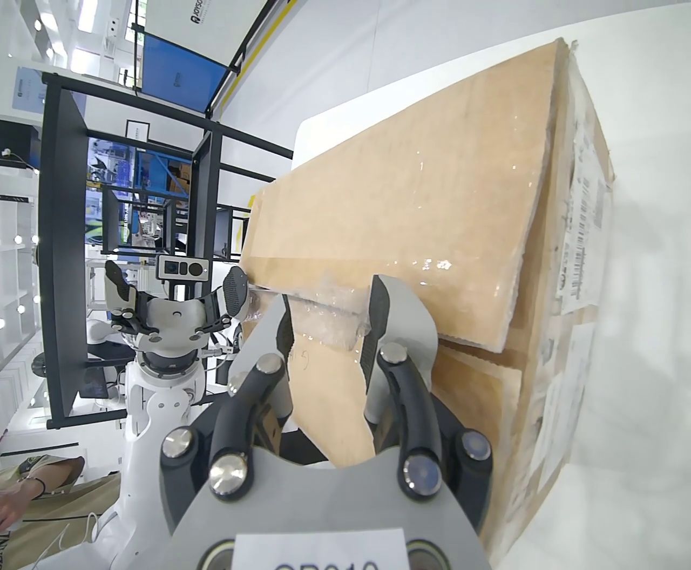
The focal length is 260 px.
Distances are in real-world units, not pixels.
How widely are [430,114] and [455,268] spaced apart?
7.9 cm

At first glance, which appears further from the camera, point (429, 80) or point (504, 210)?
point (429, 80)

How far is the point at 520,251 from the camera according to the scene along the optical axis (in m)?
0.090

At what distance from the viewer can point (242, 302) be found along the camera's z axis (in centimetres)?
27.2

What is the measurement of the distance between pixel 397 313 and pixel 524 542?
0.294m

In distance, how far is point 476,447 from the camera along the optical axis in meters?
0.062

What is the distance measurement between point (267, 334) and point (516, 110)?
0.412ft

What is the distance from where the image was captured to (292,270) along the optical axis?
220 mm

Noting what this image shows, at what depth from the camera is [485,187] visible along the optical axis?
9.8 centimetres

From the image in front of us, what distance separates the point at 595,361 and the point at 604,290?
54 mm

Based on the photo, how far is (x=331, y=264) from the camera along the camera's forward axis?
0.174 metres

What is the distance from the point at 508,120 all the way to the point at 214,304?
11.86 inches

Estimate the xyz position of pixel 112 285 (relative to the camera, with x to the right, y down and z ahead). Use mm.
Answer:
(-196, 7, 223)

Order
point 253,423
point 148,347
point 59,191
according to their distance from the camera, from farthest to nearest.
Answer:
point 59,191 → point 148,347 → point 253,423

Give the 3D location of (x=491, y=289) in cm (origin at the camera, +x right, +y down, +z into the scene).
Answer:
(5.5, 0.4, 9.1)

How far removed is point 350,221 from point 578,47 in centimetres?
25.8

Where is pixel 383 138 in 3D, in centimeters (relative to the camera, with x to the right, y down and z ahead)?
(2.7, -8.0, 14.8)

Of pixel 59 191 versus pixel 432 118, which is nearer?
pixel 432 118

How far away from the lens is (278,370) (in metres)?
0.081

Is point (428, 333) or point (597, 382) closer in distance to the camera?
point (428, 333)

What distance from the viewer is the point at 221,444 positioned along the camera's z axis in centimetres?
6.0

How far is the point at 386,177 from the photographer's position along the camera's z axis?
0.142 meters

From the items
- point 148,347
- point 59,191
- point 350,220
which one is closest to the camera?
point 350,220
